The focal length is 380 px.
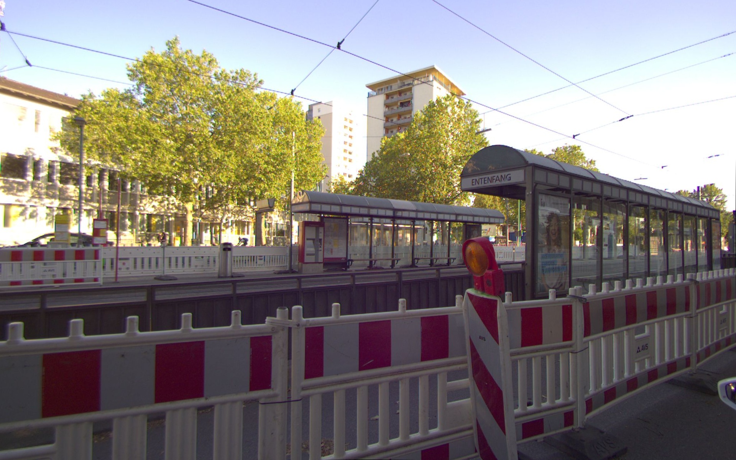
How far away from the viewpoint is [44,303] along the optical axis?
7.95m

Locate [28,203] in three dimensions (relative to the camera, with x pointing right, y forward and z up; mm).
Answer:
(-27686, 30554, 2255)

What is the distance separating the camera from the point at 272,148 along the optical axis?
110 ft

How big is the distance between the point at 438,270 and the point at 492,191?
28.0ft

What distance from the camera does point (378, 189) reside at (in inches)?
2106

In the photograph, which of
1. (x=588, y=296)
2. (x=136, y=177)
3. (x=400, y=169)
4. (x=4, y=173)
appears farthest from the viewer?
(x=400, y=169)

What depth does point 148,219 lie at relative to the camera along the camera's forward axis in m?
39.0

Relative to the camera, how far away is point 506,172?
7.03 m

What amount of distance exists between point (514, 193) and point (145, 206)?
39.2 m

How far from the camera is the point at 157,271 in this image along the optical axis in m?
12.3

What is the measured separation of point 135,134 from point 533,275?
2801 centimetres

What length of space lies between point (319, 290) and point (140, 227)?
3571cm

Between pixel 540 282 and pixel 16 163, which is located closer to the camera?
pixel 540 282

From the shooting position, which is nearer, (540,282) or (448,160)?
(540,282)

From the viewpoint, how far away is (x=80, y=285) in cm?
300

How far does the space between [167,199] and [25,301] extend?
3501 centimetres

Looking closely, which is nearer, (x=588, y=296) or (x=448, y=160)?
(x=588, y=296)

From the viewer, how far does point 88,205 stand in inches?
1339

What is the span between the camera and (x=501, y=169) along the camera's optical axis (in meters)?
7.12

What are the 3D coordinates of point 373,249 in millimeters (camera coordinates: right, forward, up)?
(125, 17691, -747)

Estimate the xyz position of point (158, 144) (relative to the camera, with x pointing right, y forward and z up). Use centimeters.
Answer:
(-1522, 2699, 606)

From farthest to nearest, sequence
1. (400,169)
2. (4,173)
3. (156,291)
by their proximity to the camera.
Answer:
(400,169) > (4,173) > (156,291)

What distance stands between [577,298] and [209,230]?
4174 cm
